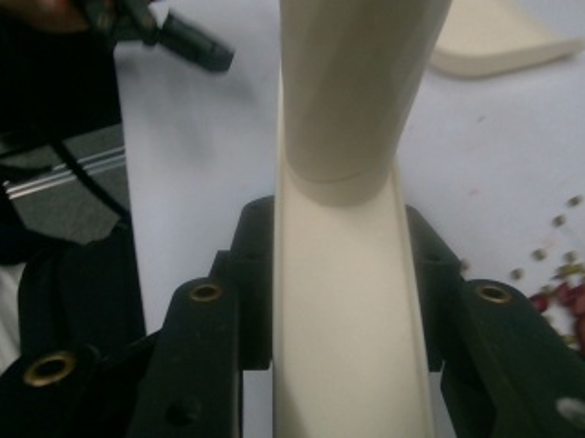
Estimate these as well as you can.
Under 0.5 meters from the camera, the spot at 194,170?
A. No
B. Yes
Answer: B.
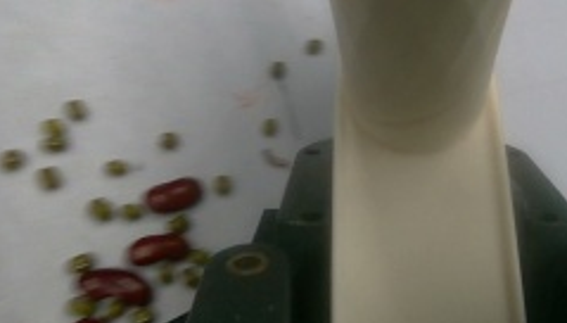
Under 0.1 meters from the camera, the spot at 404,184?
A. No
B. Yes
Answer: B.
